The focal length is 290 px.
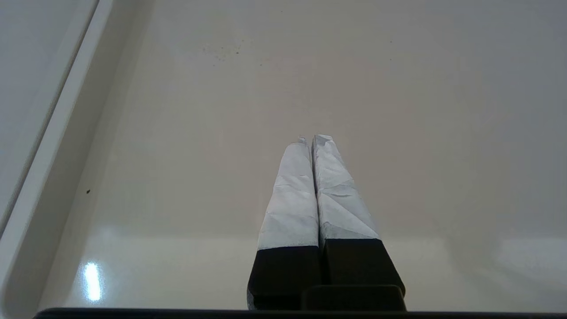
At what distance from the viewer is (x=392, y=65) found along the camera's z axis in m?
0.241

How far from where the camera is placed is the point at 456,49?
9.70 inches
